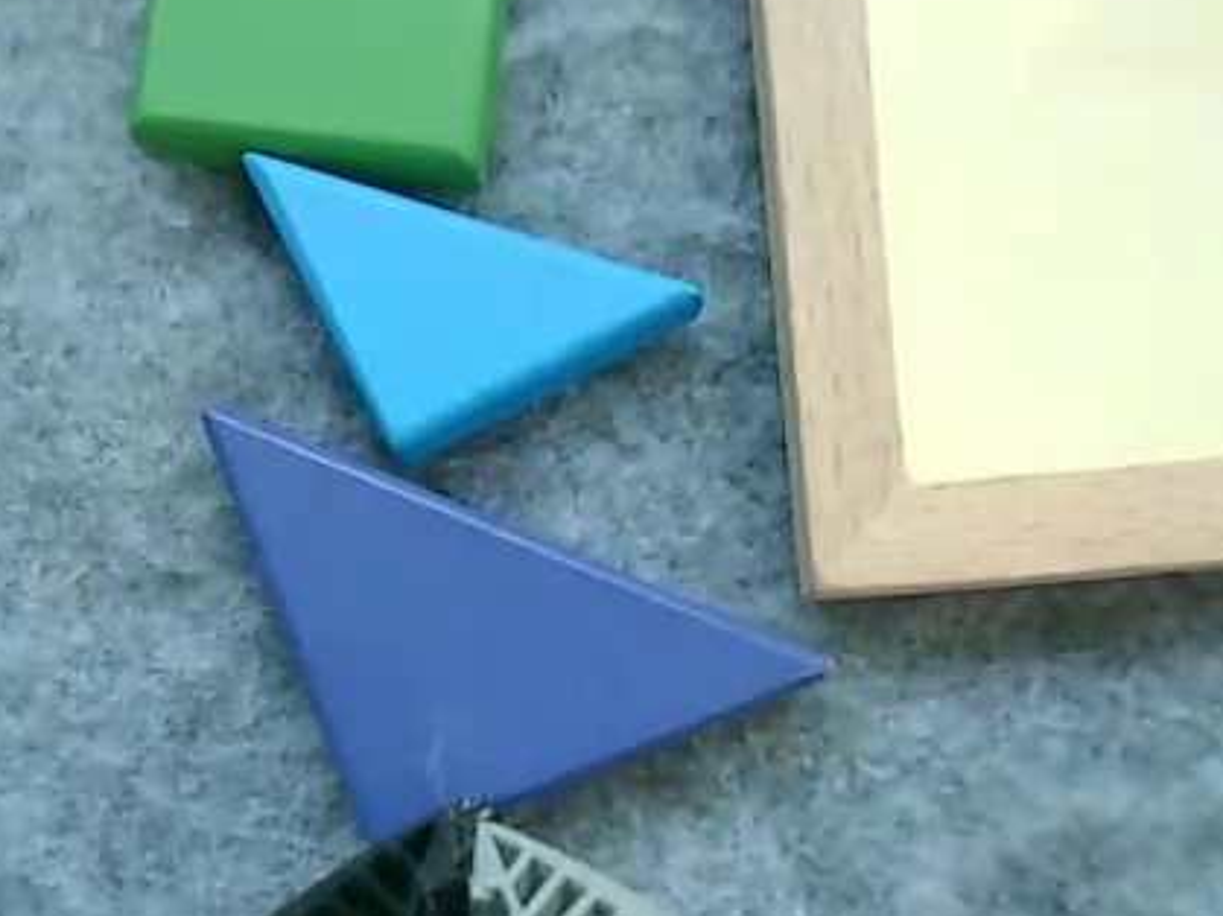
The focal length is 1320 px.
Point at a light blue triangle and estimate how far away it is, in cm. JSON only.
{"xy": [456, 322], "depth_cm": 12.7}
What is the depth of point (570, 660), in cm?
12.3
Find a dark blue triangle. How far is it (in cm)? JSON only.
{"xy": [468, 637], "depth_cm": 12.4}
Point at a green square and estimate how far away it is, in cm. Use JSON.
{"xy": [328, 56], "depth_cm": 12.9}
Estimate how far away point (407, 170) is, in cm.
13.0
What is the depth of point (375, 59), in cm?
12.8
